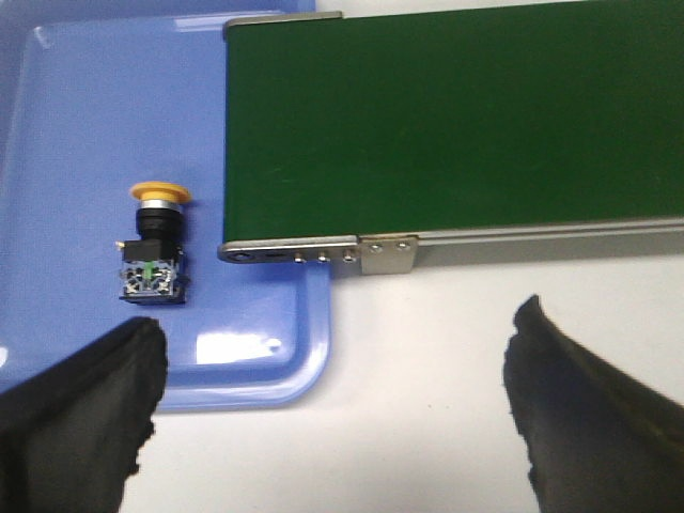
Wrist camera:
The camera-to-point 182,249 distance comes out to 36 cm.
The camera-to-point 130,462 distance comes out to 9 cm.
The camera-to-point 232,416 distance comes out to 33 cm.
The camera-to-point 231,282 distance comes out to 36 cm.
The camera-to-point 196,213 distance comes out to 38 cm.
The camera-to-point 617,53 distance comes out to 32 cm.
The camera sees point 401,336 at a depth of 35 cm.
